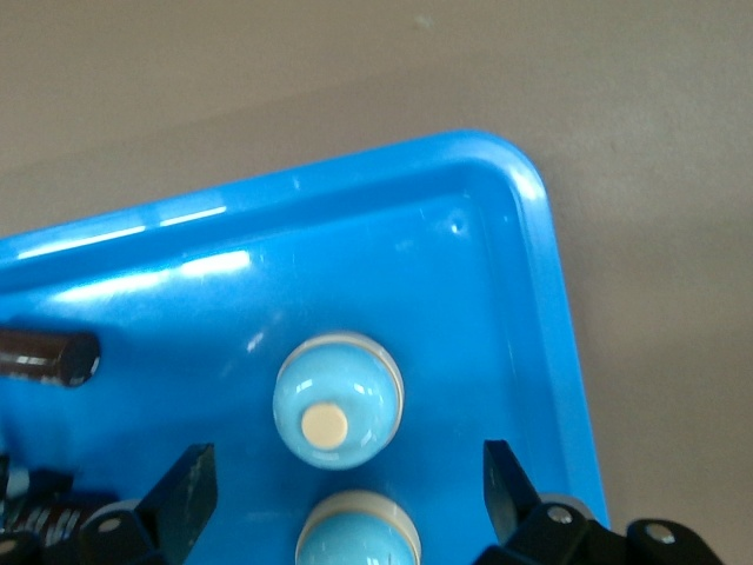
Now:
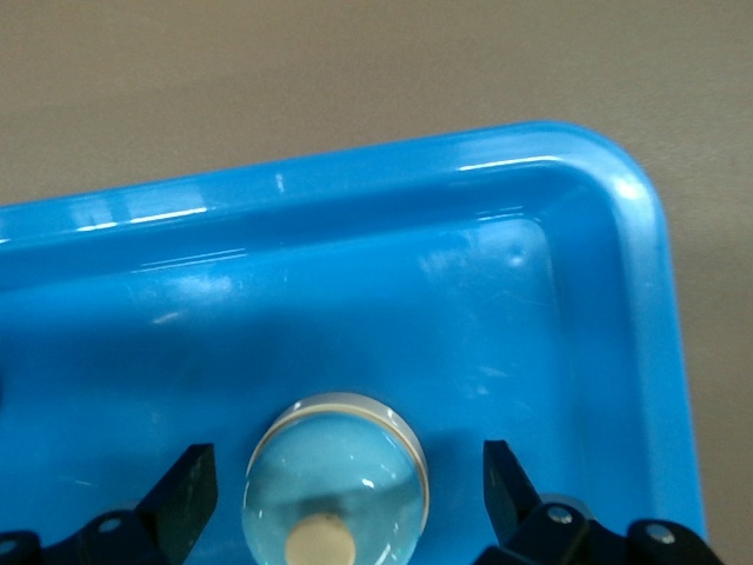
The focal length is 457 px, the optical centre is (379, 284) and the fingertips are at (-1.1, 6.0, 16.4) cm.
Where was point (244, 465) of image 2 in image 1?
[273, 386]
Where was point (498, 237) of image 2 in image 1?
[444, 214]
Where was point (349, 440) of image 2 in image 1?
[345, 360]
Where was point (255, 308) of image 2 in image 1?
[273, 276]
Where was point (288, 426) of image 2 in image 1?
[302, 354]
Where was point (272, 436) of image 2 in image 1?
[291, 361]
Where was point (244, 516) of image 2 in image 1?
[274, 412]
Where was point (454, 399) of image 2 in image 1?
[420, 340]
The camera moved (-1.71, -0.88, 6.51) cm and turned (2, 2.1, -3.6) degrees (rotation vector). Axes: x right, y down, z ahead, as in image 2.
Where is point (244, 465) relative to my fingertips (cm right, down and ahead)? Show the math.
Same point in image 1: (273, 386)
Lens distortion: small
Without the rotation = (273, 386) rotated by (-2, -2.1, 3.6) degrees = (247, 396)
Disparity in y = 396 - 465 = -69 px
Pixels from centre = 396 - 284 = 112 px
Depth = (focal length * move down - pixels from centre * move ahead) / disparity = (457 * (-0.88) - 112 * 6.51) / (-69) = (-402.16 - 729.12) / (-69) = -1131.28 / (-69) = 16.4 cm
Right of the camera = (x - centre x) * depth / focal length = (244 - 379) * 16.4 / 457 = -4.8 cm
Down from the camera = (y - centre y) * depth / focal length = (465 - 284) * 16.4 / 457 = 6.5 cm
From the fingertips = (right, down, depth) - fingertips = (-4.8, 6.5, 16.4) - (-1.1, 6.0, 16.4) = (-3.7, 0.5, 0.0) cm
Would the fingertips close on that exact spot? maybe
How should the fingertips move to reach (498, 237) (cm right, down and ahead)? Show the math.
Same point in image 1: (444, 214)
Lens distortion: small
Without the rotation = (444, 214) rotated by (-2, -2.1, 3.6) degrees = (430, 234)
Disparity in x = 430 - 498 = -68 px
Pixels from centre = 430 - 379 = 51 px
Depth = (focal length * move right - pixels from centre * move ahead) / disparity = (457 * (-1.71) - 51 * 6.51) / (-68) = (-781.47 - 332.01) / (-68) = -1113.48 / (-68) = 16.4 cm
Right of the camera = (x - centre x) * depth / focal length = (498 - 379) * 16.4 / 457 = 4.3 cm
Down from the camera = (y - centre y) * depth / focal length = (237 - 284) * 16.4 / 457 = -1.7 cm
From the fingertips = (right, down, depth) - fingertips = (4.3, -1.7, 16.4) - (-1.1, 6.0, 16.4) = (5.4, -7.7, 0.0) cm
Would the fingertips close on that exact spot? no
